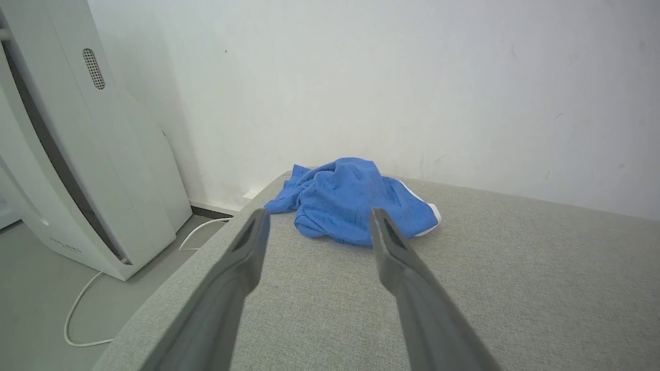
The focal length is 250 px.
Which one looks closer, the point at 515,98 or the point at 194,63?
the point at 515,98

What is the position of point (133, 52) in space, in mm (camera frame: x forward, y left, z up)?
(745, 592, 395)

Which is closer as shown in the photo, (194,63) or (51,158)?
(51,158)

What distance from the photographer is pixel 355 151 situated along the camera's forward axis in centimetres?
66.4

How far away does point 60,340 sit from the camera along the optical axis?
23.37 inches

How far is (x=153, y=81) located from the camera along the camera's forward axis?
773 millimetres

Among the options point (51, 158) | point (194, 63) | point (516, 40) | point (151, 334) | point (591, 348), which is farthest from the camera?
point (194, 63)

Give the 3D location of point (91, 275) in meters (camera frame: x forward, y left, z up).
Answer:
(0.771, 0.749, -0.298)

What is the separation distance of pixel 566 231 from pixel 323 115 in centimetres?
51.8

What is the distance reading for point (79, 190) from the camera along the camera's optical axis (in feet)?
1.898

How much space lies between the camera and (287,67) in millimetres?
613

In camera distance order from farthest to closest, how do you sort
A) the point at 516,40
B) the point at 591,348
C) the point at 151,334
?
1. the point at 516,40
2. the point at 151,334
3. the point at 591,348

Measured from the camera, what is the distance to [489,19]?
0.444 m

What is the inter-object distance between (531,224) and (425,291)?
378 millimetres

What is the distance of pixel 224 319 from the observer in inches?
2.42

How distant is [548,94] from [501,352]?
0.497 m

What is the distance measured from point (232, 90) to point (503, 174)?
71.6 cm

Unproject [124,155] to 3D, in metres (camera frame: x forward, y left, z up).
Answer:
(0.641, 0.526, 0.069)

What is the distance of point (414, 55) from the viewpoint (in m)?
0.513

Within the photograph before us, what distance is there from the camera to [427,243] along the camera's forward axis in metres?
0.307

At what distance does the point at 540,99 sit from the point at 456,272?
1.422 feet

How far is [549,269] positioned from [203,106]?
0.854m

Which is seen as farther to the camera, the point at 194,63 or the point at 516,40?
the point at 194,63
